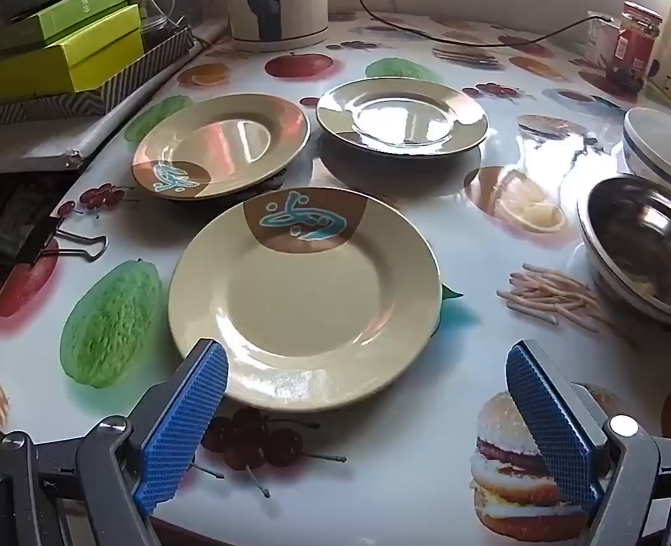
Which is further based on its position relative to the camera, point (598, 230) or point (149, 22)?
point (149, 22)

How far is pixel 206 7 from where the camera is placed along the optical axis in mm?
611

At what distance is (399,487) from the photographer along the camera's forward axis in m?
0.152

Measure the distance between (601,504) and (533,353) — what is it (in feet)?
0.163

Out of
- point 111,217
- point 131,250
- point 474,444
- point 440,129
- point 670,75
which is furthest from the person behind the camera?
point 670,75

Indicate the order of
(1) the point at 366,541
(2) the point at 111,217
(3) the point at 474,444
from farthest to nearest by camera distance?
1. (2) the point at 111,217
2. (3) the point at 474,444
3. (1) the point at 366,541

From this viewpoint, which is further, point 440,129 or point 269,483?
point 440,129

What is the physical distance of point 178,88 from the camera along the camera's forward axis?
0.399 m

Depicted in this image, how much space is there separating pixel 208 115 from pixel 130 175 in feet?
0.295

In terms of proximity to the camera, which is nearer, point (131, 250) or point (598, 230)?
point (598, 230)

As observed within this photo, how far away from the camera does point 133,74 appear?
1.327 feet

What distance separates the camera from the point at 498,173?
28.2 centimetres

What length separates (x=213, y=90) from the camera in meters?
0.388

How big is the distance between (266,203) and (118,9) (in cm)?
42.8

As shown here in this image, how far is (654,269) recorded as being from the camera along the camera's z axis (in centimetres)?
21.2

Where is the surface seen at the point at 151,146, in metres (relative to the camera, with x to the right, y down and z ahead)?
(-0.159, -0.104, 0.296)

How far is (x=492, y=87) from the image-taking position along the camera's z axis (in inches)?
15.14

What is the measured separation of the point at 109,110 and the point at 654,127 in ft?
1.922

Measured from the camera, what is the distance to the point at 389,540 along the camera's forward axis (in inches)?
5.39

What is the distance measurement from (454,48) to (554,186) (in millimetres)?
321

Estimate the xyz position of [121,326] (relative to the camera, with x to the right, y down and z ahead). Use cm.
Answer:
(-12.8, 3.4, 20.8)

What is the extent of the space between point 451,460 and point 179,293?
0.537 feet

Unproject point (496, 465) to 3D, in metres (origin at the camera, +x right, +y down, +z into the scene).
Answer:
(0.072, 0.090, 0.153)
